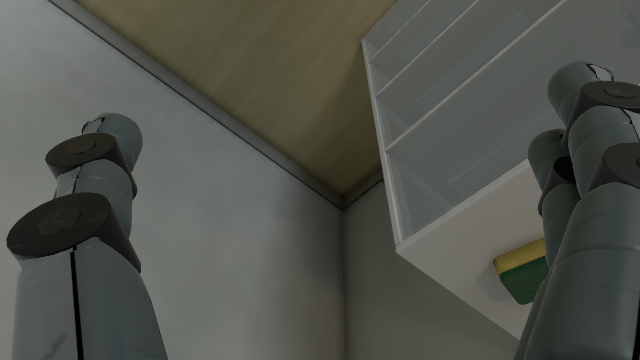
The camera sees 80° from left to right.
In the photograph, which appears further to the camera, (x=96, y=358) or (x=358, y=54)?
(x=358, y=54)

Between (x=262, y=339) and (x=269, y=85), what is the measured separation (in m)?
0.793

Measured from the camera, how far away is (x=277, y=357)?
87.7cm

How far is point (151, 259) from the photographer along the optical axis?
80.9 centimetres

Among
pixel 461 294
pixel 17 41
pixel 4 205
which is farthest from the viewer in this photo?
pixel 17 41

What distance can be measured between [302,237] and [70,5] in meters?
0.978

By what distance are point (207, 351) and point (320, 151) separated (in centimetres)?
82.7

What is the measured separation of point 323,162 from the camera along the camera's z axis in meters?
1.450

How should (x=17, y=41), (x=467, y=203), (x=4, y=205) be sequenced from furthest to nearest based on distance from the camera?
(x=17, y=41) → (x=4, y=205) → (x=467, y=203)

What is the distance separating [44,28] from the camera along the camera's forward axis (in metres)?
1.002

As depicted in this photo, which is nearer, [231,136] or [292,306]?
[292,306]

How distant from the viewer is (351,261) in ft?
4.128

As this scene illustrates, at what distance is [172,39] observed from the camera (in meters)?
1.195

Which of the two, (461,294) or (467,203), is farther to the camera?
(461,294)

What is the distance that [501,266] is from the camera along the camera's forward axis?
44.9cm

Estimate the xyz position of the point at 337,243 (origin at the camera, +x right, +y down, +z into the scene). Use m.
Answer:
(0.062, 0.224, 1.340)

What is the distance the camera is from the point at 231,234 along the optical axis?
101.4 cm

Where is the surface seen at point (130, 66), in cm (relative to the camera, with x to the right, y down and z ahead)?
(-57.4, -34.4, 115.0)

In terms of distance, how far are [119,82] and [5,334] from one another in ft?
2.369

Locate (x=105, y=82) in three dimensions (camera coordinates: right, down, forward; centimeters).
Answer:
(-58.6, -26.6, 103.6)

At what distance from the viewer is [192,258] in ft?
2.895

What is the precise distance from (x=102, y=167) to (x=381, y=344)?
0.969 meters

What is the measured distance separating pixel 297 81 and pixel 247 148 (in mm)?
286
